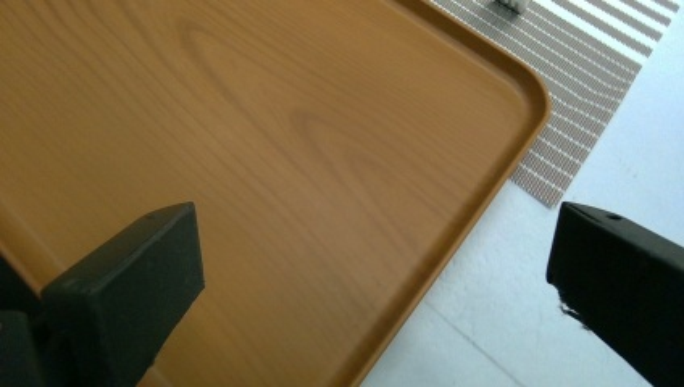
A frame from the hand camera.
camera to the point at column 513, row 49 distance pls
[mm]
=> about 245 mm
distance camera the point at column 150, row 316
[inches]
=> about 2.7 in
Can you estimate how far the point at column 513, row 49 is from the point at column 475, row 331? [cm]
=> about 19.3 cm
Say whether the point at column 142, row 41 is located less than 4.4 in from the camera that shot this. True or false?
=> false
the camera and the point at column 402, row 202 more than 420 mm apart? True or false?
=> false
